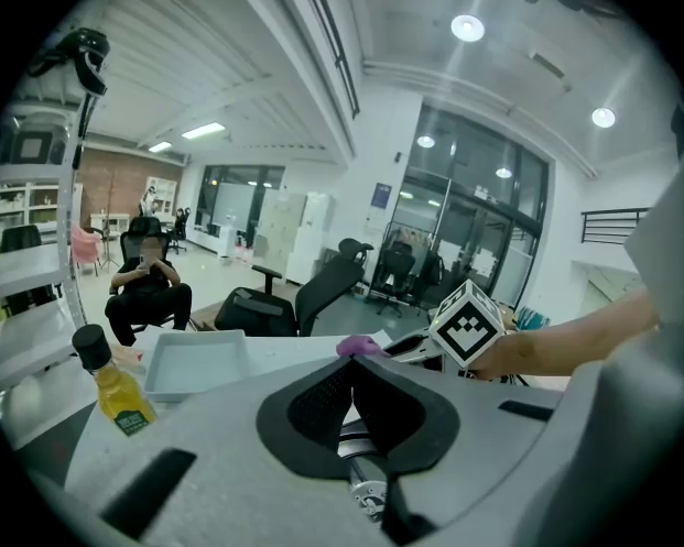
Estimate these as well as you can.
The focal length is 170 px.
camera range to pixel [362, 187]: 2.9 meters.
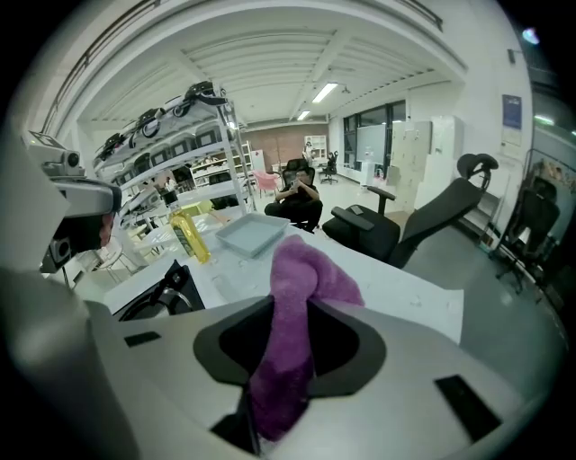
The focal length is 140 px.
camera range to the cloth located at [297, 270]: 0.1 meters.
